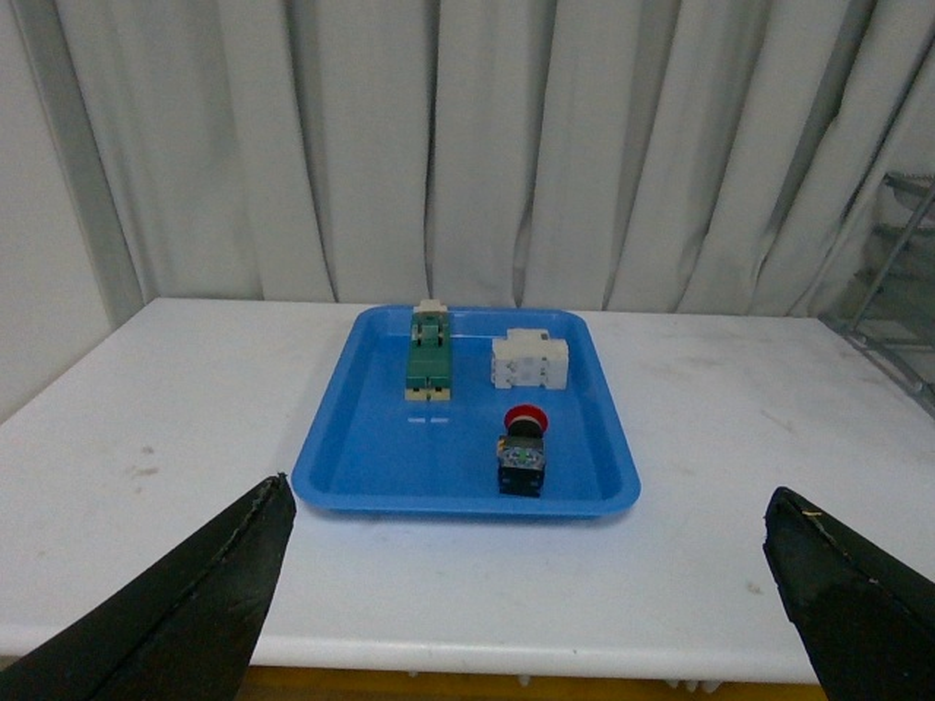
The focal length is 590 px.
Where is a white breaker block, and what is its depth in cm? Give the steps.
Pixel: (531, 358)
Endpoints: (493, 357), (567, 359)
Span in pixels = √((567 - 493)² + (359 - 357)²) = 74 px
True span ≈ 7.3 cm
Distance from the camera = focal length · true span / span in pixels = 590 · 7.3 / 74 = 58.2 cm
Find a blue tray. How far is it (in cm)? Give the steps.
Pixel: (382, 453)
Endpoints: (319, 407), (615, 415)
Span in pixels = √((615 - 319)² + (415 - 407)²) = 296 px
True span ≈ 25.6 cm
Distance from the camera = focal length · true span / span in pixels = 590 · 25.6 / 296 = 51.0 cm
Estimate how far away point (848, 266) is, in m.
0.69
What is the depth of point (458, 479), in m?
0.48
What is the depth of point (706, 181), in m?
0.66
